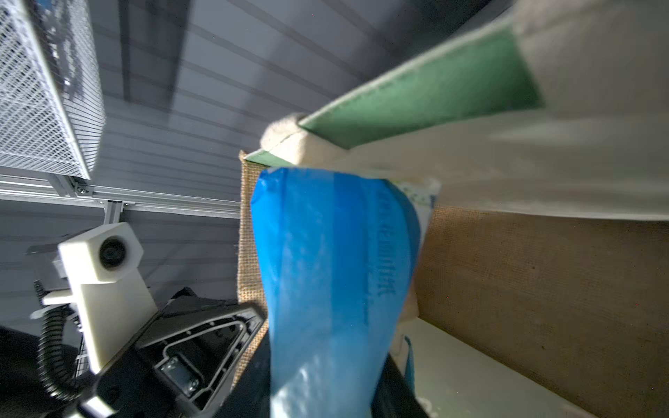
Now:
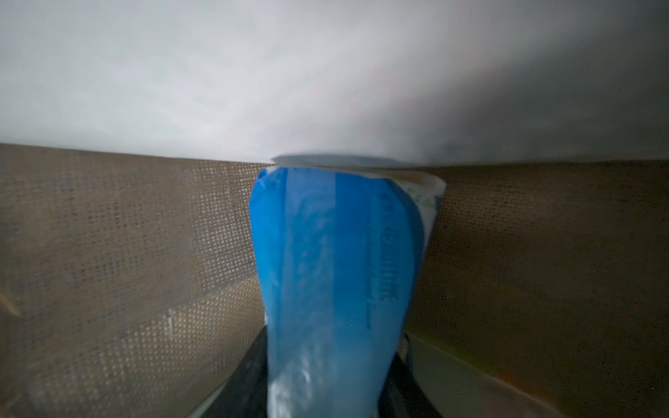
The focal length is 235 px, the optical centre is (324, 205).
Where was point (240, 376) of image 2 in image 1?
on the gripper
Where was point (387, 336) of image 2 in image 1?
moved
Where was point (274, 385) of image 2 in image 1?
moved
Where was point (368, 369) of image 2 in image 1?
moved
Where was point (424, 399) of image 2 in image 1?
on the gripper
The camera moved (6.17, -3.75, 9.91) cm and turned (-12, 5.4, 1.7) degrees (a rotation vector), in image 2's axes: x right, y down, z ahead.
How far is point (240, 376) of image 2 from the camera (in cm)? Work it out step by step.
Same point in image 1: it moves with the camera, so can't triangulate
Depth by eye ≈ 6.7 cm
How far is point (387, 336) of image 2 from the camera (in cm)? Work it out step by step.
Same point in image 1: it moved, so can't triangulate
Depth by eye ≈ 6.0 cm
